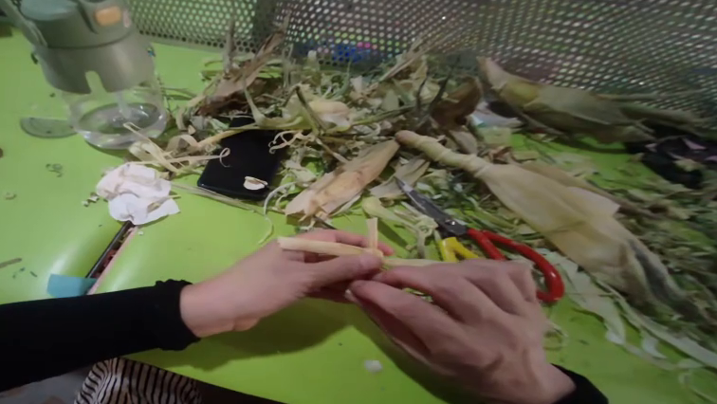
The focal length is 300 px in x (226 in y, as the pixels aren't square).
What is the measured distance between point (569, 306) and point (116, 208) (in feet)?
1.485

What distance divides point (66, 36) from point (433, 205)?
0.402 m

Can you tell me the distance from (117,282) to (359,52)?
0.539 meters

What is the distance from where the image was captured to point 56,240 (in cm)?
19.3

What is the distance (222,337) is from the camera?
20.0 centimetres

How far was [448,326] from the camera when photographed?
183 mm

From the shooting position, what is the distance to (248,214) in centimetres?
30.3

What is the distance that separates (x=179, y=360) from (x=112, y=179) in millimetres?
233

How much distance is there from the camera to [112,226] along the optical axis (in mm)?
227

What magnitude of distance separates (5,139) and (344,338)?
0.468 metres

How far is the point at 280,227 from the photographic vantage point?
1.013ft

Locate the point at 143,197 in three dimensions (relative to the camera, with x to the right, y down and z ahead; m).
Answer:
(-0.203, -0.015, 0.256)

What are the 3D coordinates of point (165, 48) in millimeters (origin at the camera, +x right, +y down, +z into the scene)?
(-284, -323, 452)

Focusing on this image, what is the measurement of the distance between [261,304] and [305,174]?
9.37 inches

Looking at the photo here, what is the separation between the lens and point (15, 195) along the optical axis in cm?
20.6

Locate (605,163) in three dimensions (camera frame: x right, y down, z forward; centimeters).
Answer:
(29.8, -5.5, 61.4)

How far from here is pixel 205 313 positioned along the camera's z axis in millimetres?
151

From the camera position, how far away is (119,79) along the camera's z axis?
0.801ft
